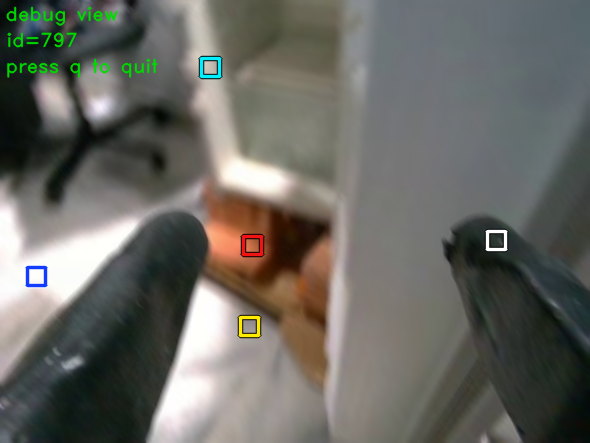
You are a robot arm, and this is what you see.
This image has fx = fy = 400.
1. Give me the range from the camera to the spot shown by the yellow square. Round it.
37 inches.
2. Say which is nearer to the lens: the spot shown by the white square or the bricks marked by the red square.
The spot shown by the white square.
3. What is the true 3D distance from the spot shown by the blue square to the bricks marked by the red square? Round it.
24 inches.
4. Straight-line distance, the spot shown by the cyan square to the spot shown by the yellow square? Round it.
23 inches.
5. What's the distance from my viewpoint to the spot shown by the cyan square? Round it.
30 inches.
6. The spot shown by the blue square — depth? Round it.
42 inches.
